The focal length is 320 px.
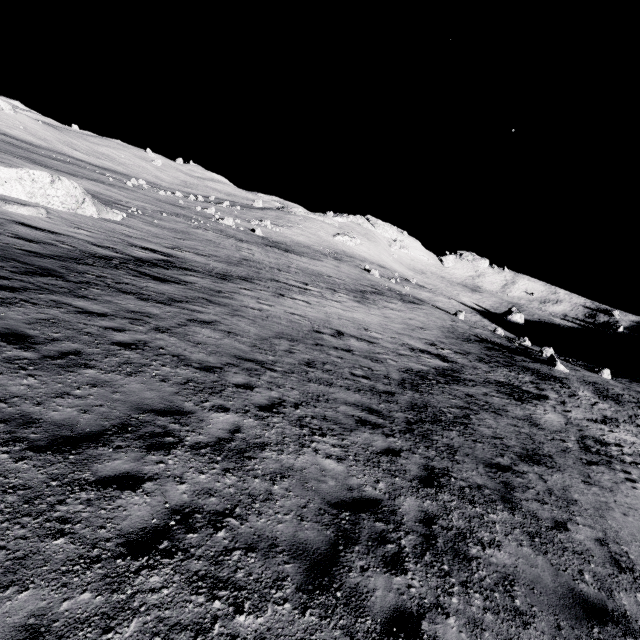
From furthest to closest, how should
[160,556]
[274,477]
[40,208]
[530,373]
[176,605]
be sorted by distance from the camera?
[530,373] > [40,208] > [274,477] > [160,556] > [176,605]

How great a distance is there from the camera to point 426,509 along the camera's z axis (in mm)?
6371

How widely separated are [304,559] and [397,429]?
5565 mm

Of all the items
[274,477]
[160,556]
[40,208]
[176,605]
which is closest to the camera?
[176,605]

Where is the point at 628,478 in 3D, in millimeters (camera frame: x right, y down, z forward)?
(11991, 6160, 12438)

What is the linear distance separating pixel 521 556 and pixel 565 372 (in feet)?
93.6

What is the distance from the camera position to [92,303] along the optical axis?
10.1 m

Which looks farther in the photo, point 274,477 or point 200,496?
point 274,477

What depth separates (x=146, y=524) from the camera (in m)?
4.03

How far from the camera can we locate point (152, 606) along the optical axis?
323 cm

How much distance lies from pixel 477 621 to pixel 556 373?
28.7m

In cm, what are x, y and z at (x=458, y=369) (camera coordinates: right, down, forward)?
(853, 305, 1972)

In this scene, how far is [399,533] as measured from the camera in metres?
5.49

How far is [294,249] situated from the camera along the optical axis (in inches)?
2286

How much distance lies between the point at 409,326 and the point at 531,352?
17.1m

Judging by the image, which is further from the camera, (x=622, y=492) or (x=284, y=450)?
(x=622, y=492)

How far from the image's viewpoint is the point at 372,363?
1468cm

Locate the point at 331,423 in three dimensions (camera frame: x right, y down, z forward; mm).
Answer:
(298, 2686, 8305)

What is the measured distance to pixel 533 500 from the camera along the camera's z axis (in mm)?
8148

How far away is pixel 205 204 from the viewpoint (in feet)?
256

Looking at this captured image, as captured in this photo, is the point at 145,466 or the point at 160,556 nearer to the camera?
the point at 160,556

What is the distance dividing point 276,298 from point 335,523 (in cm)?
1647

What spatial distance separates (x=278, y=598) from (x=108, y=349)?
6.75m
